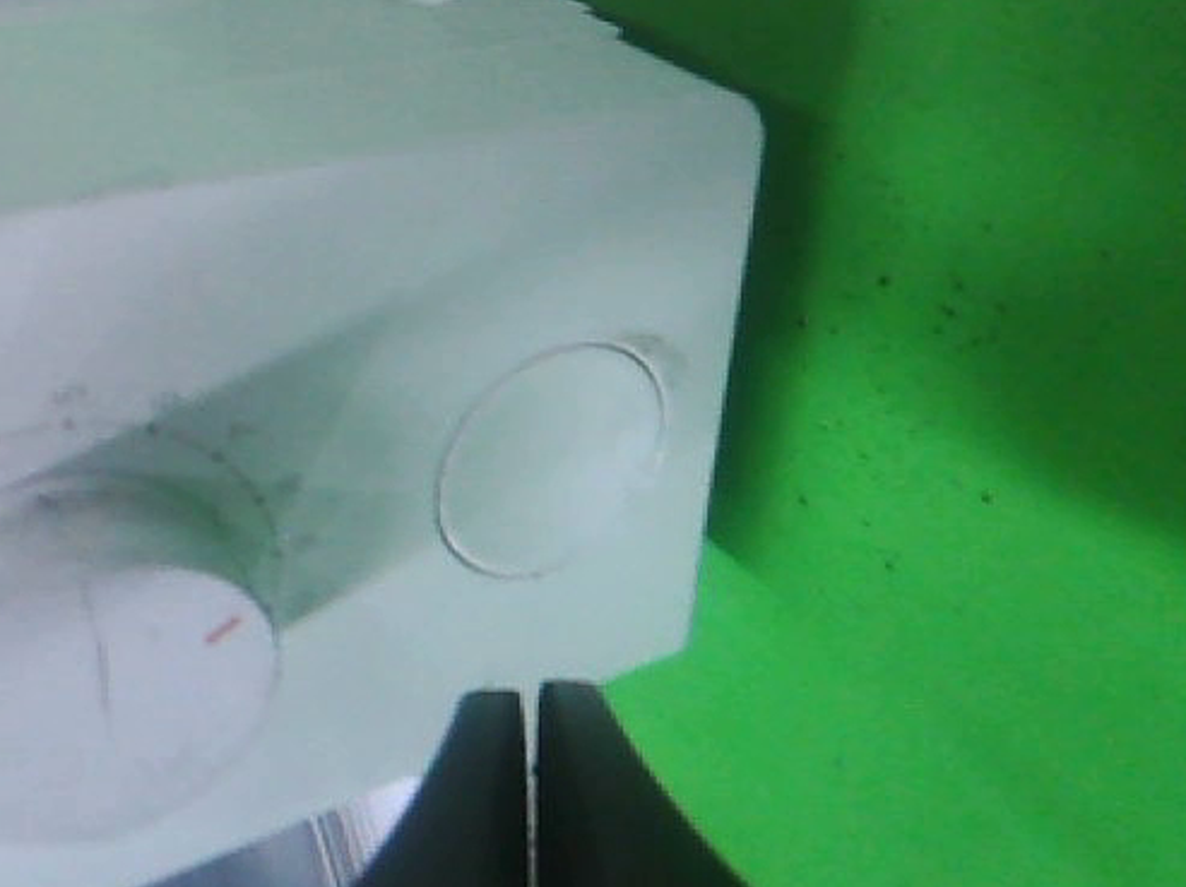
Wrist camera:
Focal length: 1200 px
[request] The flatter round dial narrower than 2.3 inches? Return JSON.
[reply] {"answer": true}
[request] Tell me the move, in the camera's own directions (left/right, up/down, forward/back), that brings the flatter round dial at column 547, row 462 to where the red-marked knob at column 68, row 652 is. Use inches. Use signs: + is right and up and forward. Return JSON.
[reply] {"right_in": -1.8, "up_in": -0.7, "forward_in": -1.4}
